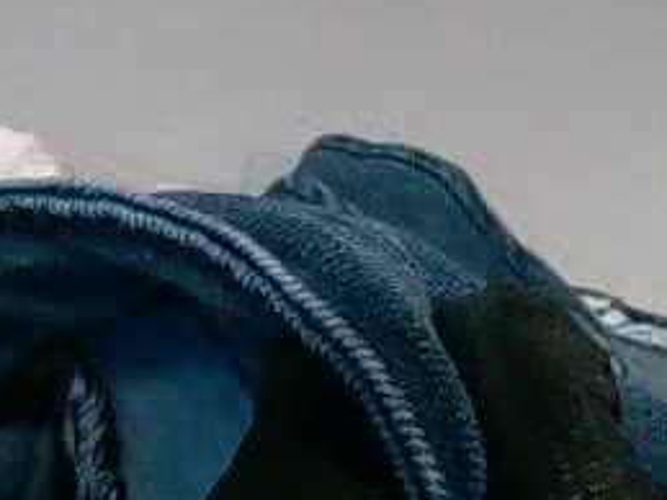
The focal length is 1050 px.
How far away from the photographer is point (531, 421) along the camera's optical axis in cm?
6.8

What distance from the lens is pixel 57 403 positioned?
11.0 centimetres

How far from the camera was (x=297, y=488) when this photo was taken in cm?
6.3

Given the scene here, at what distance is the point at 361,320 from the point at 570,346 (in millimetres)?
17

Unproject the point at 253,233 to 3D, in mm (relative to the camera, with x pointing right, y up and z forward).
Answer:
(-6, 1, 73)

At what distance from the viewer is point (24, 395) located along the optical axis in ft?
0.357

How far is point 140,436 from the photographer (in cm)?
10.8

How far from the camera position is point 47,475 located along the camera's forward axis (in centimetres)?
11.3

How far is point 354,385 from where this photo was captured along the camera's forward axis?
6.7 cm

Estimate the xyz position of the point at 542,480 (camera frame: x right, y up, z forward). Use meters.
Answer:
(0.013, -0.014, 0.064)

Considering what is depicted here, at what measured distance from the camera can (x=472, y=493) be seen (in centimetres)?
6.5

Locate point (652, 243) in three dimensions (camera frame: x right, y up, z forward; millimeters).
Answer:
(98, 2, 320)

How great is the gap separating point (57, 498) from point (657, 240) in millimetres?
246

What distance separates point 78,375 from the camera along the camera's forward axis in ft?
0.347
